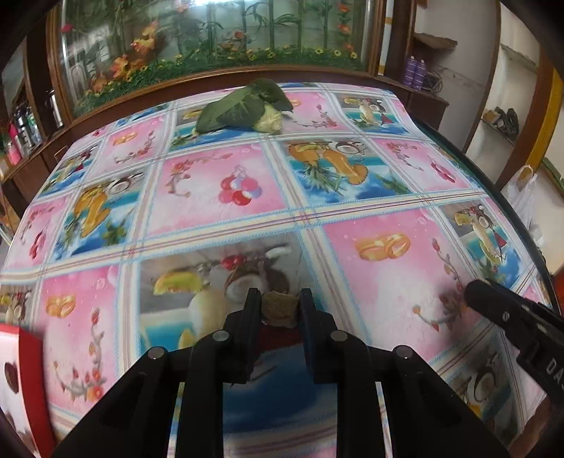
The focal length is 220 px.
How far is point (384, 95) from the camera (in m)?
0.37
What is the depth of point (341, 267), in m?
0.15
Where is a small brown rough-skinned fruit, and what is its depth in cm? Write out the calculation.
Location: (280, 312)
Edge pixels: (278, 327), (280, 292)
Apparent span = √((280 - 278)² + (327 - 292)²) = 35 px
Actual span ≈ 2.0 cm
Depth = focal length · actual span / apparent span = 220 · 2.0 / 35 = 12.6 cm
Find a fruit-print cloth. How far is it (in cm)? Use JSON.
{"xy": [370, 289], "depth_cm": 13.8}
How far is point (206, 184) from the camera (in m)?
0.20
